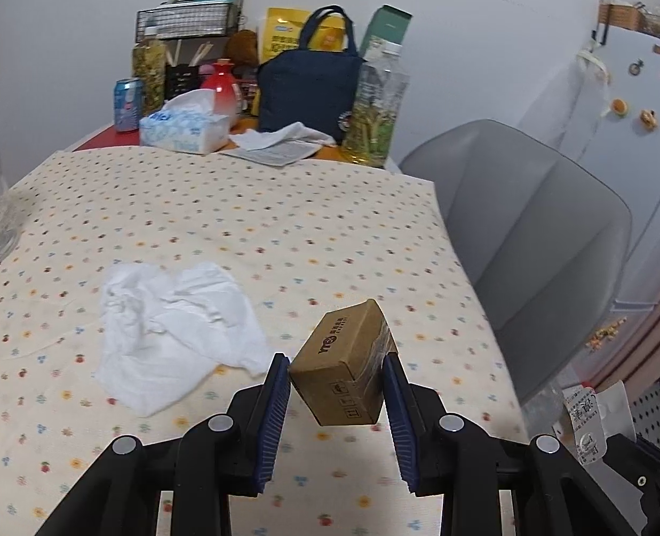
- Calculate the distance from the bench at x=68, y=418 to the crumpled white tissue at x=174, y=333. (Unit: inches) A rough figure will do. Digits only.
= 4
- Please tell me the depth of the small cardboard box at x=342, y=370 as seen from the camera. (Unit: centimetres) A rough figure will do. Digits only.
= 10
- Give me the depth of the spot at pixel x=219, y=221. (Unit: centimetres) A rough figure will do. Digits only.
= 35
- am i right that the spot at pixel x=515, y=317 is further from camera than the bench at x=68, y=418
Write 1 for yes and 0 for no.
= 1
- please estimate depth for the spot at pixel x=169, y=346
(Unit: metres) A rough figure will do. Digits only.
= 0.20
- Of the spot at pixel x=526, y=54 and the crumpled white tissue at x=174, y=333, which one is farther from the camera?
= spot at pixel x=526, y=54
